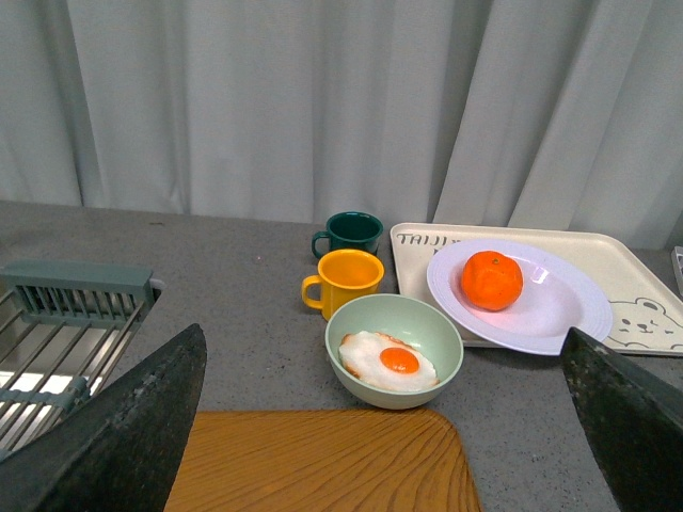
Give me the depth of the spot at (673, 188). Use cm. Digits only.
64.4
Depth order question: does the spot at (161, 309) come after the spot at (673, 200) going away from the camera?
No
What is the distance between the camera and the spot at (640, 72)? Use cm. Digits only.
56.3
Quick one: depth of the spot at (133, 33)? Use cm. Digits only.
56.8
